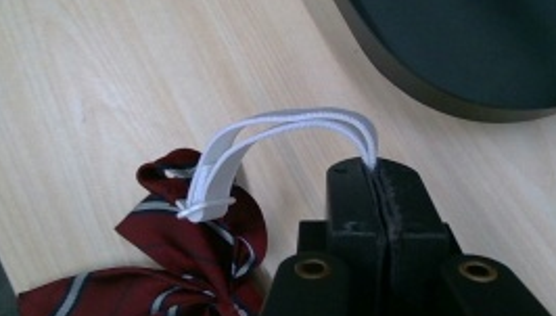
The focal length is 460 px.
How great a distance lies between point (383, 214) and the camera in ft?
0.28

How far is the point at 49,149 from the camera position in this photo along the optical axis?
8.79 inches

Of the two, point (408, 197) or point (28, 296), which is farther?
point (28, 296)

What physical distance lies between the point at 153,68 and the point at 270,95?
58 mm

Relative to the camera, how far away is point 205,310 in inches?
7.77

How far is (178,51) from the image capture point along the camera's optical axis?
22.1 cm

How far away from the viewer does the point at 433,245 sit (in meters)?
0.07

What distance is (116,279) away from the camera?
0.20 m

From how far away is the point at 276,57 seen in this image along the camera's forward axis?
0.21 m

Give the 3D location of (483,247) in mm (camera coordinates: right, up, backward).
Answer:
(91, -40, -191)

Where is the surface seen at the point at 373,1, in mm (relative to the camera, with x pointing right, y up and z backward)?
(45, 74, -210)

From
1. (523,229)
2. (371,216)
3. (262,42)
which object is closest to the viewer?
(371,216)

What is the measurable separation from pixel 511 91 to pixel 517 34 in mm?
26

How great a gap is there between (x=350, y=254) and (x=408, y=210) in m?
0.01

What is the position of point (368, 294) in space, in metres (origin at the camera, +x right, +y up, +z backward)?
(0.016, -0.024, -0.077)

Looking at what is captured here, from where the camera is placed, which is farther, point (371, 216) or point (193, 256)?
point (193, 256)

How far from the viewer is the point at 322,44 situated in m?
0.21

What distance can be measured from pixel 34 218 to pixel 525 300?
0.22 meters

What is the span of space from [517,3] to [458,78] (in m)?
0.04

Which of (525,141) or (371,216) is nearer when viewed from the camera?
(371,216)

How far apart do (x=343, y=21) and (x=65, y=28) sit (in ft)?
0.44

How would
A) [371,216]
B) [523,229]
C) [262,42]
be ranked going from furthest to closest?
1. [262,42]
2. [523,229]
3. [371,216]

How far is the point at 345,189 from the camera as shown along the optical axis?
0.09m
